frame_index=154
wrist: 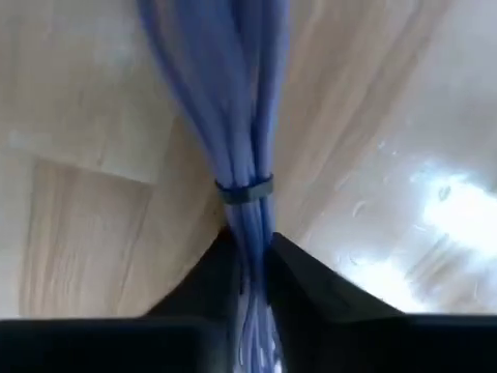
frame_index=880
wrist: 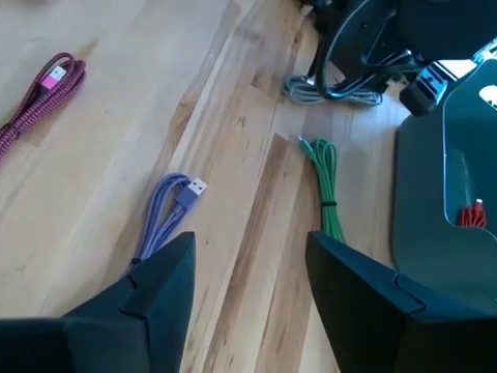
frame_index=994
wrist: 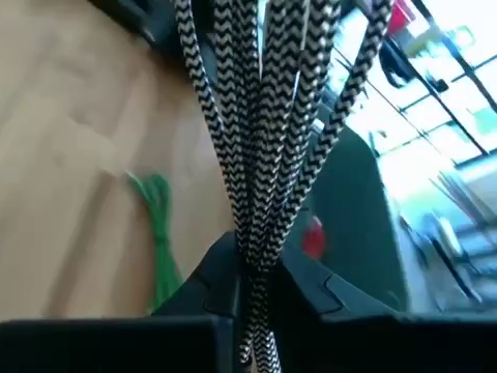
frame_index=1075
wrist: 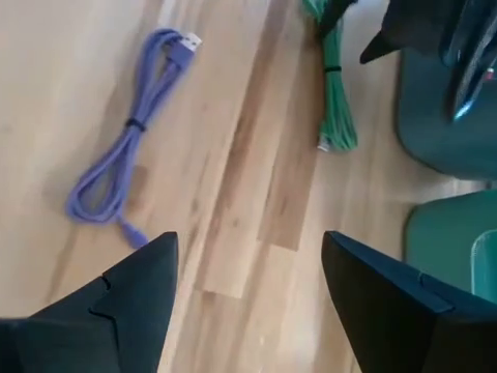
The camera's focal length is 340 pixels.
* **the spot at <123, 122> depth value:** 23.3 centimetres
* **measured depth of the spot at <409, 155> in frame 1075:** 39.4 centimetres
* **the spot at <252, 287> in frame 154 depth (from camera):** 9.8 centimetres
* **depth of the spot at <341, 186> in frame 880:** 39.1 centimetres
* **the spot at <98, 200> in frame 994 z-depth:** 31.1 centimetres
